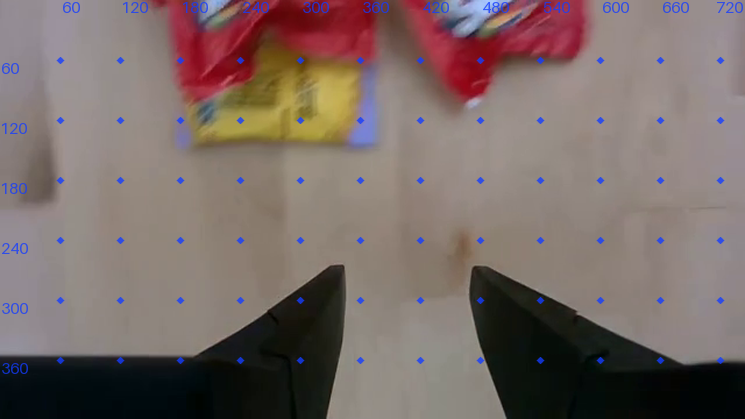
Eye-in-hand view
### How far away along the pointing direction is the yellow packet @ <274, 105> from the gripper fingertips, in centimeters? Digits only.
4.7

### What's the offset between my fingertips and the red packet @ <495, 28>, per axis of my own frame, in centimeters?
right 3.1; up 6.9; forward 4.8

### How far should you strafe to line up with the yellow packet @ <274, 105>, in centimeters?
left 4.8

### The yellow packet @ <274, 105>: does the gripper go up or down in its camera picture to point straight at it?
up

